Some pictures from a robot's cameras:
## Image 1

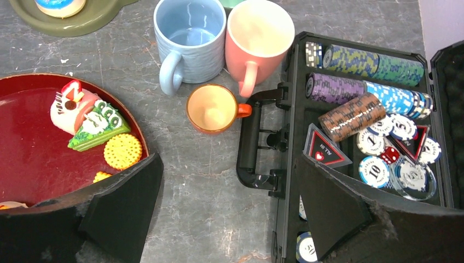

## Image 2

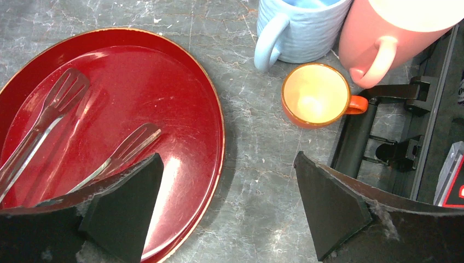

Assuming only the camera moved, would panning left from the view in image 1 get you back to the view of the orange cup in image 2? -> yes
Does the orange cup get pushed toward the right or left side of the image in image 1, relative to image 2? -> left
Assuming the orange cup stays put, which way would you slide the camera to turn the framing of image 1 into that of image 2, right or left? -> left
